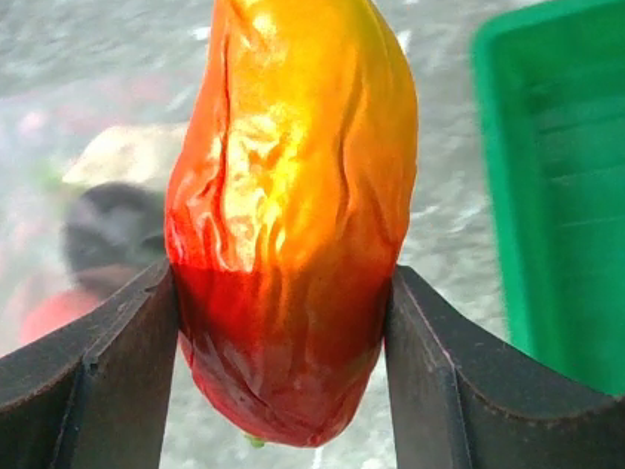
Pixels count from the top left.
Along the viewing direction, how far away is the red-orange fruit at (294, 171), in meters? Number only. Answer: 0.116
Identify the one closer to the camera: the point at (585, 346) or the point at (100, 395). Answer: point at (100, 395)
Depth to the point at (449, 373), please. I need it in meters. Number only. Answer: 0.083
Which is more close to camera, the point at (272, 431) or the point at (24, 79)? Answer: point at (272, 431)
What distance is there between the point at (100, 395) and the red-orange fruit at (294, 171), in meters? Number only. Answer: 0.051
